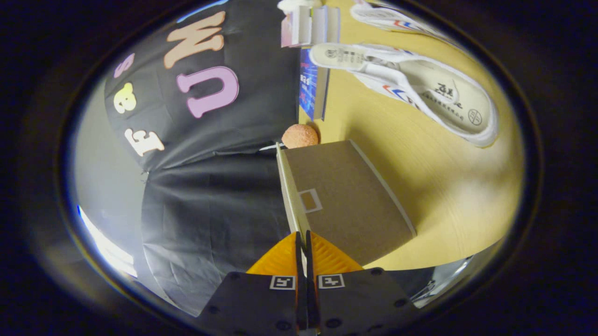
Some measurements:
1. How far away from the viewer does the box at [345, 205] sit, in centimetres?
21.3
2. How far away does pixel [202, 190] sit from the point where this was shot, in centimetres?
74.8
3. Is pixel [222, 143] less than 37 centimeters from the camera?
no
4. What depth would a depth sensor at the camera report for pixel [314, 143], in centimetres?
51.8
